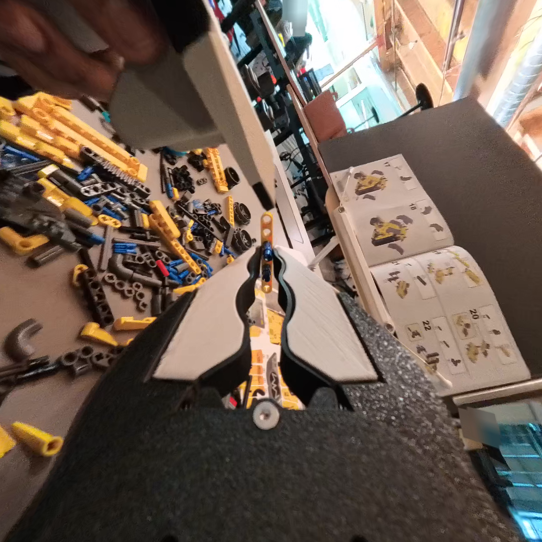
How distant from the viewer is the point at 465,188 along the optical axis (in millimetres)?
350

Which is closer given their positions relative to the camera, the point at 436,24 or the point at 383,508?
the point at 383,508

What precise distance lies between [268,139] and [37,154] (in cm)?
67.4

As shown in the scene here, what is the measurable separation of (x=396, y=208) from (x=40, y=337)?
422 millimetres

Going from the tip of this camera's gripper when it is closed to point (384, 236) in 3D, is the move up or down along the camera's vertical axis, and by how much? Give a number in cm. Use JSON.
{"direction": "up", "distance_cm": 3.7}

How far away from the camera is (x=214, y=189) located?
33.8 centimetres

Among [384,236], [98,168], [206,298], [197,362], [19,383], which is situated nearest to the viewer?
[197,362]

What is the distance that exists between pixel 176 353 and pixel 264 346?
0.238 meters

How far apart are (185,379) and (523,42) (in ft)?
14.043

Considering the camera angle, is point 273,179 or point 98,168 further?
point 98,168

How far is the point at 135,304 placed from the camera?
0.579 feet

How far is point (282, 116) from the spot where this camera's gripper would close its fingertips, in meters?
0.644

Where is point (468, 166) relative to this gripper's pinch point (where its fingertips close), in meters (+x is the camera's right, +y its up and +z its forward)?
(0.314, 0.152, 0.209)

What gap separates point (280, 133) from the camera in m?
2.354

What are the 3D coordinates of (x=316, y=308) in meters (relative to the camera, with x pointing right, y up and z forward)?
(0.018, -0.014, 0.088)

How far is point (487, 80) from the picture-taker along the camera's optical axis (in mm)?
2973

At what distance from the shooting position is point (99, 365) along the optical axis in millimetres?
139

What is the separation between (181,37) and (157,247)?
0.538 feet

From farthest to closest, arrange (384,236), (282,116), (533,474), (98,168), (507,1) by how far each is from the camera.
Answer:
1. (533,474)
2. (507,1)
3. (282,116)
4. (384,236)
5. (98,168)

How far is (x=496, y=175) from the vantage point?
34.7cm

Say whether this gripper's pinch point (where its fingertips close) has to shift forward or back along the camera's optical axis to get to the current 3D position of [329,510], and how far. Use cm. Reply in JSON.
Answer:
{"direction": "back", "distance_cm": 11.3}

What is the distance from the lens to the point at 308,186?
2.392 m

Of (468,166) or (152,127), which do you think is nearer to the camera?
(152,127)

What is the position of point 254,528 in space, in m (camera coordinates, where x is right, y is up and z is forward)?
(-0.003, -0.042, 0.038)

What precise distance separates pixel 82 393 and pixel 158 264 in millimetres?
103

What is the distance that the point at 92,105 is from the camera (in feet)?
0.675

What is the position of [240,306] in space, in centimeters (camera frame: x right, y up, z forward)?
(-1.2, -1.5, 9.2)
